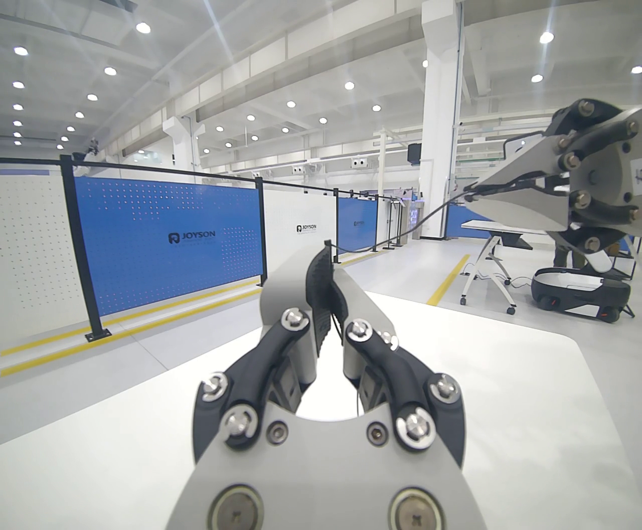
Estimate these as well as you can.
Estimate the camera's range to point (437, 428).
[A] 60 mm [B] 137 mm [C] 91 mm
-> A
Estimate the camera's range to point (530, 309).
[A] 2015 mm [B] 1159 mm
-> A
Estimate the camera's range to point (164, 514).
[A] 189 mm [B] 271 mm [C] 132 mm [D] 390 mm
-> A
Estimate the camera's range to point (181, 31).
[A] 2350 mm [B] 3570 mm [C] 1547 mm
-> B
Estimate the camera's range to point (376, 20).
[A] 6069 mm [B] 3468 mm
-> B
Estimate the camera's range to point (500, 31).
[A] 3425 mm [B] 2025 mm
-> A
